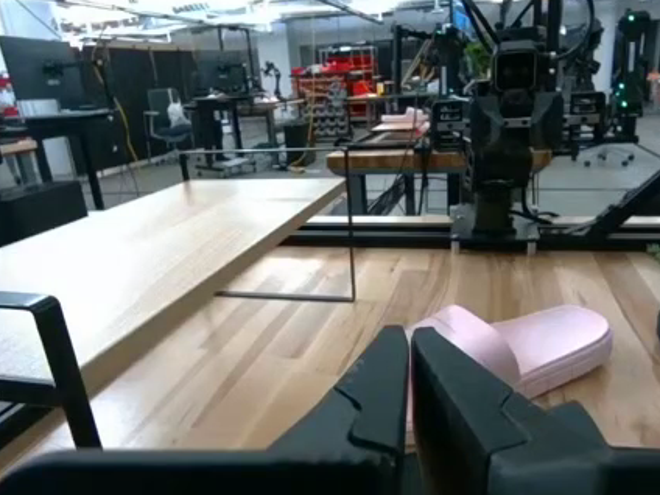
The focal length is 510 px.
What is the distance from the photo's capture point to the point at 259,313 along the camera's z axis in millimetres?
594

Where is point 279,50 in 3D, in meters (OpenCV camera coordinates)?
(-0.443, -1.764, 4.625)

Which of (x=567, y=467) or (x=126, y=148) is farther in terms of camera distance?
(x=126, y=148)

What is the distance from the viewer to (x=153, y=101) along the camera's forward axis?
182.06 inches

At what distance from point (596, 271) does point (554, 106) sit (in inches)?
8.68

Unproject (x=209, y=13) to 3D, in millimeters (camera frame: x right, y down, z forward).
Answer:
(-1039, -2035, 4530)

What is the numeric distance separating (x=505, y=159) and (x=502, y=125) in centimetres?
9.4

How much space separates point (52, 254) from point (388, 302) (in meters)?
0.35

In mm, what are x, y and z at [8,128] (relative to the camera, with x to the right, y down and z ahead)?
(-2143, -794, 3554)

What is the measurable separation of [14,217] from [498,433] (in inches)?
138.43

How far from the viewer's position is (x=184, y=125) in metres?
4.80

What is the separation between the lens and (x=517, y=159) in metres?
0.66

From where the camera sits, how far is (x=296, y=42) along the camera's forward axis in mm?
4586

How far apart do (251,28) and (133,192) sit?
1.77 metres

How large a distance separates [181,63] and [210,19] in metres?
0.50

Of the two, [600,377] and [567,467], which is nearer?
[567,467]

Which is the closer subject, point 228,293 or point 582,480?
point 582,480

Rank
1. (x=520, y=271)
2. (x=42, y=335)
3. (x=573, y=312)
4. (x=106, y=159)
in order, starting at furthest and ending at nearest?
1. (x=106, y=159)
2. (x=520, y=271)
3. (x=573, y=312)
4. (x=42, y=335)

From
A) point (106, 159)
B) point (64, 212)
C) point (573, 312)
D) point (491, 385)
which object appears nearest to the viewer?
point (491, 385)

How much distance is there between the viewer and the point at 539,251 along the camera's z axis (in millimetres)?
703

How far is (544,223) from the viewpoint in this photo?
29.03 inches

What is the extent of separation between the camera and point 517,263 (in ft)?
2.18

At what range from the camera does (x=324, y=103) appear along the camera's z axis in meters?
4.66
